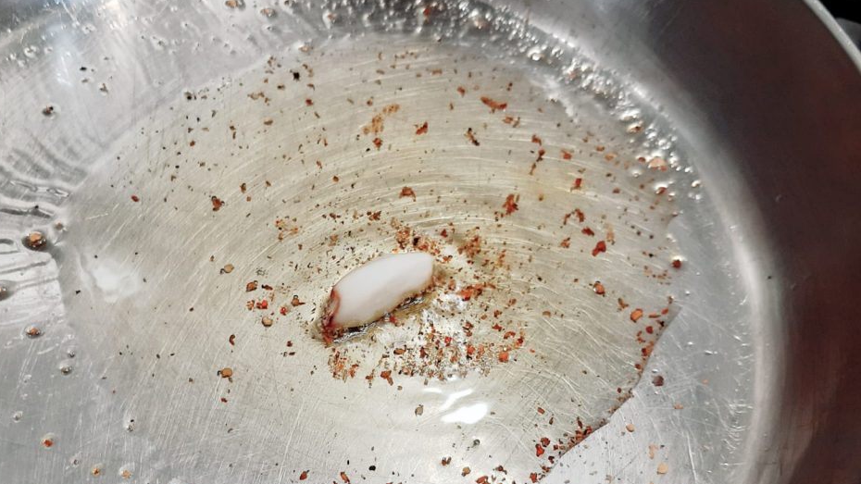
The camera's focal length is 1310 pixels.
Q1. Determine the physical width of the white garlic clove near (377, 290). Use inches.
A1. 0.4

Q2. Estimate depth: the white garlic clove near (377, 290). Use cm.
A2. 28.3

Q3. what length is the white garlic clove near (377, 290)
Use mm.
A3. 28

